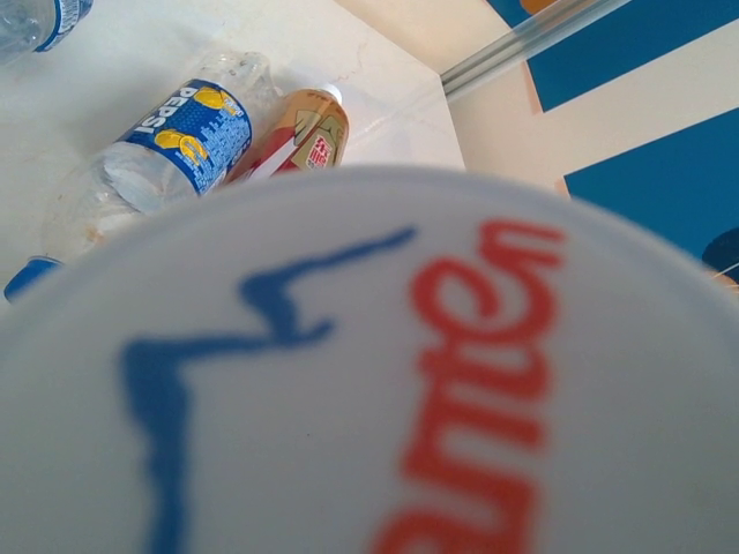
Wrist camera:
how far away is pixel (449,164) from the camera in this shot
69.2 cm
In terms of distance from the camera, by what margin does pixel (629,143) exceed pixel (165,88)?
33.4 cm
Which one is closer to the lens, pixel (27,148) or pixel (231,43), in this image?
pixel (27,148)
How far is pixel (68,223) from where the picture was taken?
24.1 cm
Pixel (214,54) — depth?
37.4 cm
